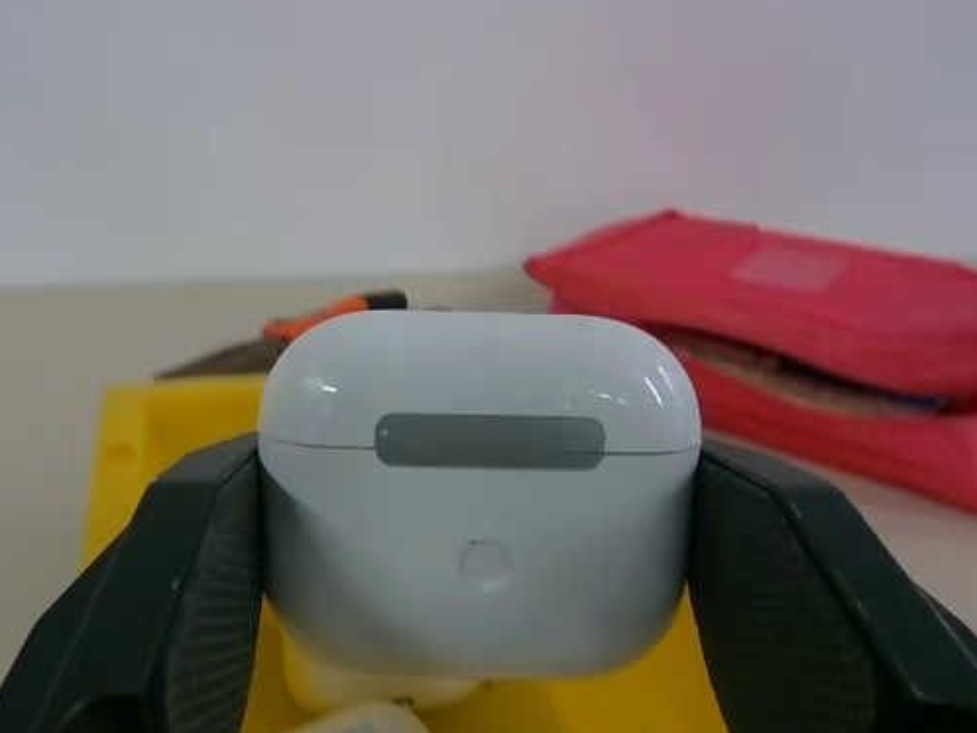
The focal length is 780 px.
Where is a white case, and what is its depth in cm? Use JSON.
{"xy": [480, 490], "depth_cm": 8.6}
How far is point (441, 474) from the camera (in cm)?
8.5
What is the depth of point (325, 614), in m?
0.090
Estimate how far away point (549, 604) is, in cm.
8.8
